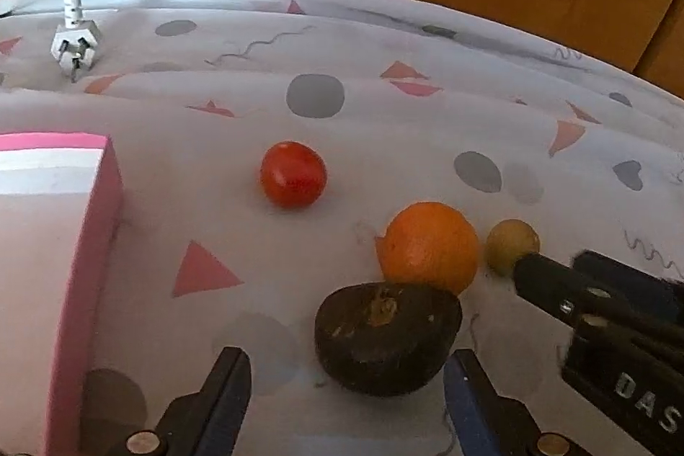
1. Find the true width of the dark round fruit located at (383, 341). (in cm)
4.5 cm
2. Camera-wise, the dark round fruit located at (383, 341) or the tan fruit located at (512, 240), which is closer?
The dark round fruit is in front.
